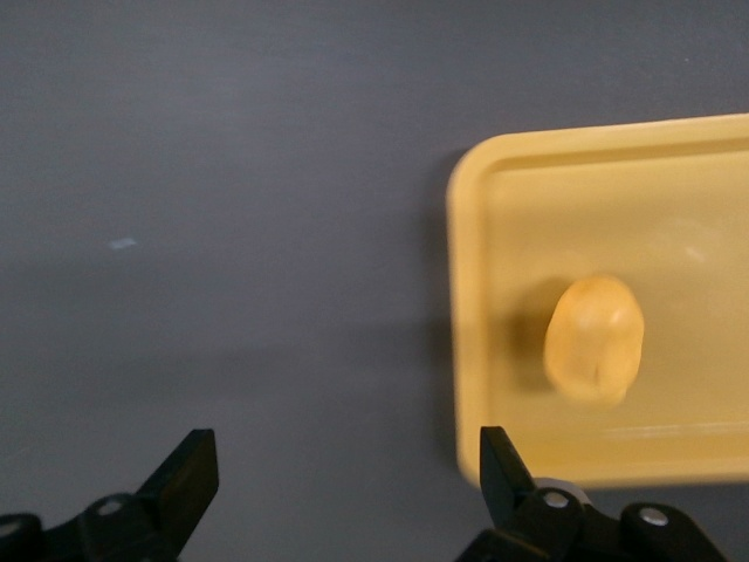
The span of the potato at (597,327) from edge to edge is 62 mm.
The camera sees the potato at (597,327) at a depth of 296 mm.
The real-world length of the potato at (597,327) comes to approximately 89 mm.
